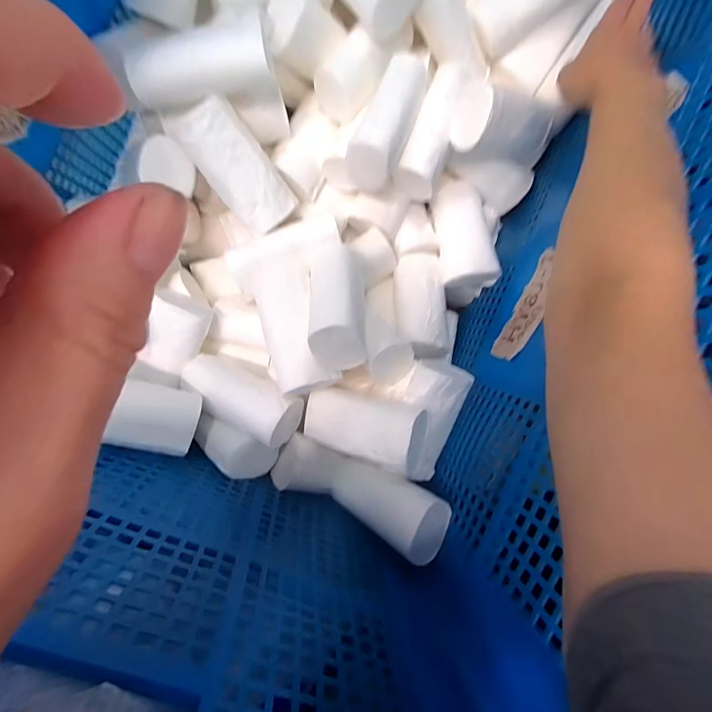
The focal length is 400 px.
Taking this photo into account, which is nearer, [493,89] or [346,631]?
[346,631]

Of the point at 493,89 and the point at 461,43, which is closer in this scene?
the point at 493,89

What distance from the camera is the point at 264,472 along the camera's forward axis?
0.445 m

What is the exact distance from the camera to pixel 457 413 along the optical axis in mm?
442

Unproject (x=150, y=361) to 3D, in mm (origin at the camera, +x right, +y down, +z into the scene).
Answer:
(-218, 6, 417)

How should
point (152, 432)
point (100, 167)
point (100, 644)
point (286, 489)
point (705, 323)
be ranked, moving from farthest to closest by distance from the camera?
1. point (100, 167)
2. point (286, 489)
3. point (152, 432)
4. point (705, 323)
5. point (100, 644)

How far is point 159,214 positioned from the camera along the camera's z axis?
64mm

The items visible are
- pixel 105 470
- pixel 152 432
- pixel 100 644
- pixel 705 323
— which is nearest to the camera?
pixel 100 644

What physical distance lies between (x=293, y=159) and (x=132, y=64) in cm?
17.1

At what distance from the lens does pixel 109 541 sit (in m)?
0.267

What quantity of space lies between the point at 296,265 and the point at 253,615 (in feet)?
1.060

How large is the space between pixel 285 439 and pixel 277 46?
42.3cm

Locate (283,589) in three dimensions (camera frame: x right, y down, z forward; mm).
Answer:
(-54, 174, 294)

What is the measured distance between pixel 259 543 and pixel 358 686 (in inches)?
5.26

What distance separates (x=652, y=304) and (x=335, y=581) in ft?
0.994

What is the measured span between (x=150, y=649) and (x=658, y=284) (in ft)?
1.055

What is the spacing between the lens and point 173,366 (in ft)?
1.416

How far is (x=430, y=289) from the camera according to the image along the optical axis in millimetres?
496

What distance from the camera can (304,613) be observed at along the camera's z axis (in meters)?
0.278

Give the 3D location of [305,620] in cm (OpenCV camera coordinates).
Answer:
(-3.5, 18.1, 27.1)

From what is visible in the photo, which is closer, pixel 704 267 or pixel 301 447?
pixel 704 267

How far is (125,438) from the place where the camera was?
0.376m

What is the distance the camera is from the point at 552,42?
482 millimetres
